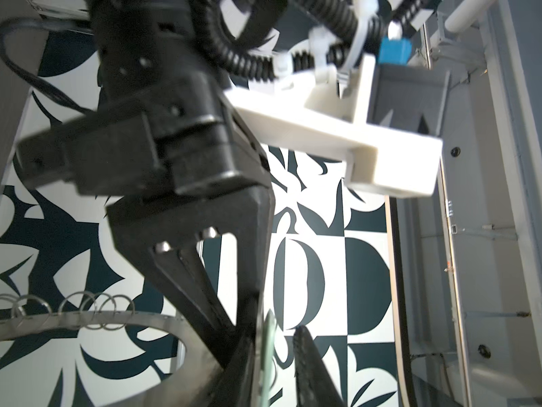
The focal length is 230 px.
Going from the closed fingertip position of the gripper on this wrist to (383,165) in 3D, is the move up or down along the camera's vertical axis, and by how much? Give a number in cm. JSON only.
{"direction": "up", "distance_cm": 6.5}

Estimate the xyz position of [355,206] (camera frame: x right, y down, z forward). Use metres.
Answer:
(0.248, 0.008, 0.656)

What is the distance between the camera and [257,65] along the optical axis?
10.2 centimetres

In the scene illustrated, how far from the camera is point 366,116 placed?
0.088 m

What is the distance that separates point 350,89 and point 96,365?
676 mm

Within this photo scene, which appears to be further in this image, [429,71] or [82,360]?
[82,360]

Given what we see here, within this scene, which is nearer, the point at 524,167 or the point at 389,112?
the point at 389,112

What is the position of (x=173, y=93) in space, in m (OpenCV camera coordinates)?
(-0.027, -0.029, 0.065)

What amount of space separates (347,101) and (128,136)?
81 millimetres

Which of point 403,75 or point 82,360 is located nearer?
point 403,75

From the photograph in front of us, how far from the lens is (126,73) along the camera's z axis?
0.308 feet

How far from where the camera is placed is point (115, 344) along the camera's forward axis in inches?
19.94

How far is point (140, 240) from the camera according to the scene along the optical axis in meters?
0.097

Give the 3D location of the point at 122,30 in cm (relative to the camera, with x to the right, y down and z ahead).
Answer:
(-6.0, -6.6, 9.5)

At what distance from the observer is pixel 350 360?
0.562m

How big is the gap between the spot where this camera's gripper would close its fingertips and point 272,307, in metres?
0.507

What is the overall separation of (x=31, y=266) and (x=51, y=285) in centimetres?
5.7

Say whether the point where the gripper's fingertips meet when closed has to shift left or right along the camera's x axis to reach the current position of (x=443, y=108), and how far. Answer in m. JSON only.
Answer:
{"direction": "right", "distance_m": 0.064}

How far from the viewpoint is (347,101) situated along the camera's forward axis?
95 mm

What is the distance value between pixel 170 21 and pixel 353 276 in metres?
0.633

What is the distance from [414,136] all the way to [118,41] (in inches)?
4.82

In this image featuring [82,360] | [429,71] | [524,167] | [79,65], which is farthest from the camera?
[524,167]

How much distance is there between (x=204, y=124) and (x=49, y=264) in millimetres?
664

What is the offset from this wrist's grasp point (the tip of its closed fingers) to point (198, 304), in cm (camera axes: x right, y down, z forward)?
(-3.6, -0.6, 1.6)

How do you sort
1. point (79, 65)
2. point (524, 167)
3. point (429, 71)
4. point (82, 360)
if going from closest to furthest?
point (429, 71) → point (82, 360) → point (79, 65) → point (524, 167)

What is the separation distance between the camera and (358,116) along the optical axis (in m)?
0.087

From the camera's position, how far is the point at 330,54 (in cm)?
9.9
